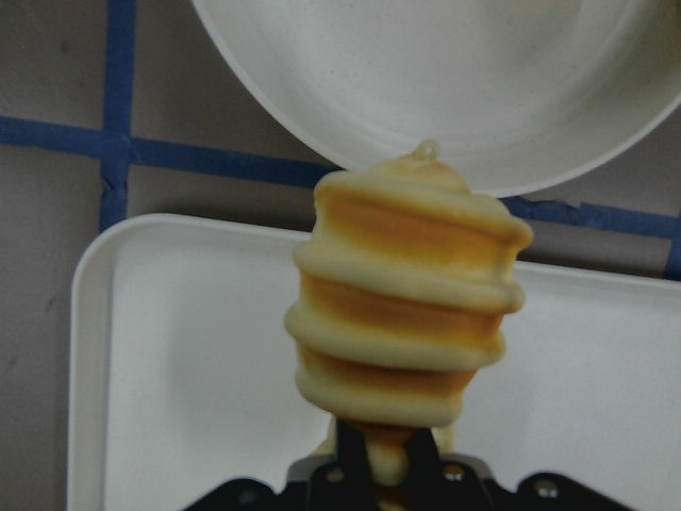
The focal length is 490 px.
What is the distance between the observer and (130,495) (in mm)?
219

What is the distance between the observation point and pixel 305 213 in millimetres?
199

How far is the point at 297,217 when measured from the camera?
199 mm

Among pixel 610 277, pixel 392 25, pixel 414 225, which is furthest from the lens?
pixel 610 277

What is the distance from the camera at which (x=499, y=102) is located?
189 millimetres

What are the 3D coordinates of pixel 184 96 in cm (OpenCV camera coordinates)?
(-5.9, -5.9, 18.4)

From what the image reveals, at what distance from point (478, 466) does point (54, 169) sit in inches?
6.95

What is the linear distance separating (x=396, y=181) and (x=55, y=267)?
0.479 ft

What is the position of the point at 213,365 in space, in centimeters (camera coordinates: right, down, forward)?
(-5.4, 4.6, 20.8)

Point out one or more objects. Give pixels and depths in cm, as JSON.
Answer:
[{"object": "bread", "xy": [410, 309], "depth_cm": 12.5}]

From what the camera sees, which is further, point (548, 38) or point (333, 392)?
point (548, 38)

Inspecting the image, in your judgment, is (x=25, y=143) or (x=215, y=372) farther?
(x=215, y=372)

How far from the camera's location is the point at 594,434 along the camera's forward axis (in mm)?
230

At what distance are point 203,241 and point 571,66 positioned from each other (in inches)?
6.14

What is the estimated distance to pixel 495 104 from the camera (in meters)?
0.189

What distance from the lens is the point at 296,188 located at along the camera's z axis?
0.196 meters

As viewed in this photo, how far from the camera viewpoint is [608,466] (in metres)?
0.235
